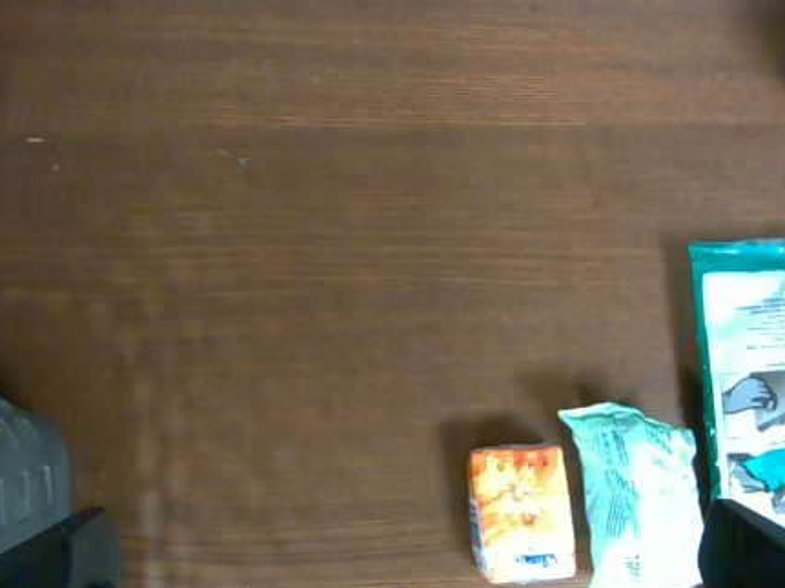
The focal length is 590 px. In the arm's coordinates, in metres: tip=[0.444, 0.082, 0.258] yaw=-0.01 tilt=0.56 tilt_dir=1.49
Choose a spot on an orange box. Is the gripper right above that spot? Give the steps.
Orange box: at (518, 488)
Going straight down, the gripper lands at: (392, 428)
Gap right in the picture: about 0.071 m
Gap up in the picture: about -0.032 m
Picture right, in the arm's axes = (cos(yaw), sin(yaw)) = (cos(-0.01), sin(-0.01)) = (1.000, -0.010)
Picture up, in the arm's axes = (-sin(yaw), cos(yaw)) = (0.010, 1.000)
Move = gap right * picture right + gap up * picture up = 0.071 * (1.000, -0.010) + (-0.032) * (0.010, 1.000) = (0.071, -0.033) m
Goal = tip + move = (0.444, 0.082) + (0.071, -0.033) = (0.515, 0.049) m
Length of the move = sqrt(0.071^2 + (-0.033)^2) = 0.078 m
Lined up (within 0.02 m)? 0.078 >= 0.02, so no
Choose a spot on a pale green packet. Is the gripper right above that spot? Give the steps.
Pale green packet: at (636, 452)
Going straight down, the gripper lands at: (392, 428)
Gap right in the picture: about 0.132 m
Gap up in the picture: about -0.011 m
Picture right, in the arm's axes = (cos(yaw), sin(yaw)) = (cos(-0.01), sin(-0.01)) = (1.000, -0.010)
Picture up, in the arm's axes = (-sin(yaw), cos(yaw)) = (0.010, 1.000)
Move = gap right * picture right + gap up * picture up = 0.132 * (1.000, -0.010) + (-0.011) * (0.010, 1.000) = (0.132, -0.012) m
Goal = tip + move = (0.444, 0.082) + (0.132, -0.012) = (0.576, 0.070) m
Length of the move = sqrt(0.132^2 + (-0.012)^2) = 0.133 m
Lined up (within 0.02 m)? 0.133 >= 0.02, so no
